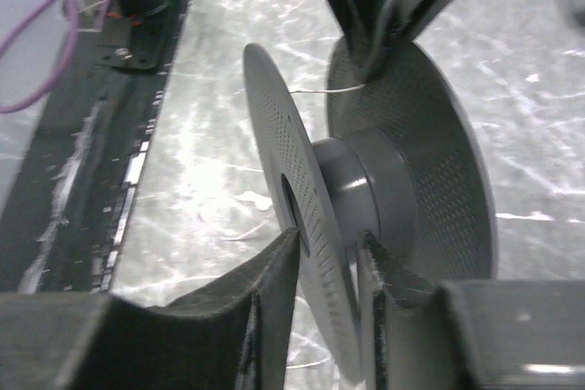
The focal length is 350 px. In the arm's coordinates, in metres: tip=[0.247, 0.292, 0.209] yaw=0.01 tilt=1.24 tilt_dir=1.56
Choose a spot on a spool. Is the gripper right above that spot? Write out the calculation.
Spool: at (389, 179)
Where the gripper would land: (328, 237)
Offset right in the picture ≈ 0.034 m
Offset up in the picture ≈ 0.043 m
Picture right, in the arm's axes = (cos(yaw), sin(yaw)) = (cos(0.01), sin(0.01)) = (1.000, 0.010)
Picture up, in the arm's axes = (-sin(yaw), cos(yaw)) = (-0.010, 1.000)
Move = offset right × picture right + offset up × picture up = 0.034 × (1.000, 0.010) + 0.043 × (-0.010, 1.000) = (0.034, 0.043) m
Goal = tip + move = (0.247, 0.292) + (0.034, 0.043) = (0.281, 0.335) m
Length of the move = √(0.034² + 0.043²) = 0.055 m
Lined up (within 0.02 m)? 0.055 ≥ 0.02, so no
